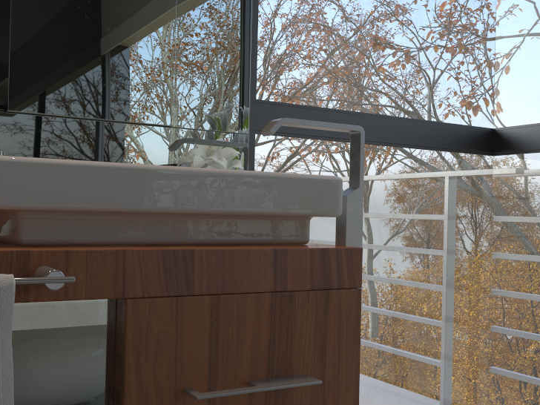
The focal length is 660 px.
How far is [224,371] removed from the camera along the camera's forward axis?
119 centimetres

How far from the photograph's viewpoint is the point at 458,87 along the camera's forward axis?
477 cm

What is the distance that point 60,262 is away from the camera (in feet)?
3.38

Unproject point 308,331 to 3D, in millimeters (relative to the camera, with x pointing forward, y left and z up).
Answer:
(1290, -76, -252)

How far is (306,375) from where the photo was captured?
127 cm

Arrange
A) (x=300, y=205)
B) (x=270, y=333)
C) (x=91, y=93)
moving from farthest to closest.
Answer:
(x=91, y=93)
(x=300, y=205)
(x=270, y=333)

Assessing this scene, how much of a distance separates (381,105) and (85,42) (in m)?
12.9

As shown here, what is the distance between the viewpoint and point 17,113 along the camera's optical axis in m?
1.44

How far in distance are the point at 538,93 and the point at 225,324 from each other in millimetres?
4093

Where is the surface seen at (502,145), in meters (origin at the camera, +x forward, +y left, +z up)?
(2.27, -0.78, 0.19)

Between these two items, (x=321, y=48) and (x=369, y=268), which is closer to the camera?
(x=321, y=48)

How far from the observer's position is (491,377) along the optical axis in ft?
119

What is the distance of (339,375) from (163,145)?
2.30 feet

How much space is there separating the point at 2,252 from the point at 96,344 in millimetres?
238

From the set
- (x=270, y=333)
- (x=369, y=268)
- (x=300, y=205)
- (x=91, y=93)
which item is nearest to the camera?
(x=270, y=333)

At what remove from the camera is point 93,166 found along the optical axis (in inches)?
44.1

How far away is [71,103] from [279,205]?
1.80 ft

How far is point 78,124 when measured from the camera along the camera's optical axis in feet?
4.96

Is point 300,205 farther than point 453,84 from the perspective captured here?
No

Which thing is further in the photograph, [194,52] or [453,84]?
[453,84]

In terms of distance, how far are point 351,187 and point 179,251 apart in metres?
0.61

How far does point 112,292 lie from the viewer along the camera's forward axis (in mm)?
1076

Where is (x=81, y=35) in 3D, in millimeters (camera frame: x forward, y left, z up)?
(1495, 434, 385)
